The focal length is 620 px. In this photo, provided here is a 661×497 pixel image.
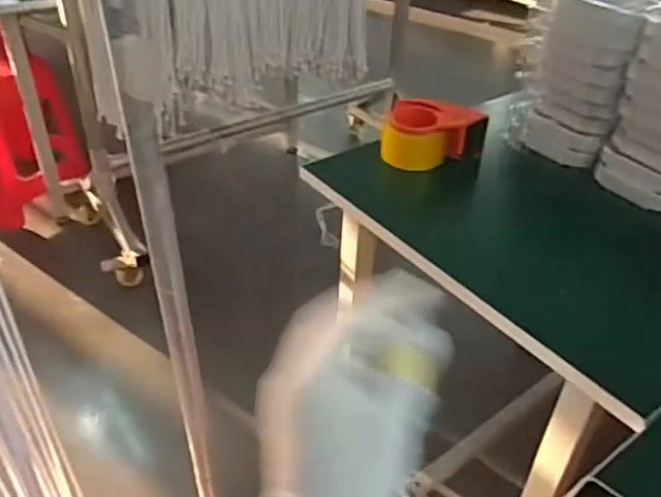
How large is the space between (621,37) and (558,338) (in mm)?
415

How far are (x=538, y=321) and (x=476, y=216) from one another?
0.759 ft

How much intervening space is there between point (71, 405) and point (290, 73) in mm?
1173

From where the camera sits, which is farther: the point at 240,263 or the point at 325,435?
the point at 240,263

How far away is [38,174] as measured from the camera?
2019mm

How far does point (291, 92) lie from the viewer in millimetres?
2318

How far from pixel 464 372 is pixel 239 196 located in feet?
4.717

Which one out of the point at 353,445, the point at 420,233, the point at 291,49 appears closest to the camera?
the point at 353,445

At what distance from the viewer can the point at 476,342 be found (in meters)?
1.460

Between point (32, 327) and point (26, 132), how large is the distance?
25.77 inches

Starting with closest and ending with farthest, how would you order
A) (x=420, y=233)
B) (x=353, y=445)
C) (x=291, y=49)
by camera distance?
1. (x=353, y=445)
2. (x=420, y=233)
3. (x=291, y=49)

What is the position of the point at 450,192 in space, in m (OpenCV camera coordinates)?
(0.203, -0.094, 1.046)

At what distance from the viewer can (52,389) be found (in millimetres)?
1699

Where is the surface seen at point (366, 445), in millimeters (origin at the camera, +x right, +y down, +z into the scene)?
(17, 89, 281)

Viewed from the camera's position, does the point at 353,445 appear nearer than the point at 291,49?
Yes

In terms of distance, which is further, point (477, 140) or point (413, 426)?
point (477, 140)

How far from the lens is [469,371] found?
4.794 ft

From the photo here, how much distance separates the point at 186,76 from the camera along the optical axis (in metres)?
1.694

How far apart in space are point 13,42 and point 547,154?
152.9 centimetres

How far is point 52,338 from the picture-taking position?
169.5cm

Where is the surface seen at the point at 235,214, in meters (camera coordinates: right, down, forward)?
(-0.405, -0.146, 2.620)

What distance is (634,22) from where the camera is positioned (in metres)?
0.815

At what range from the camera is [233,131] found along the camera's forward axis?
2.040 meters
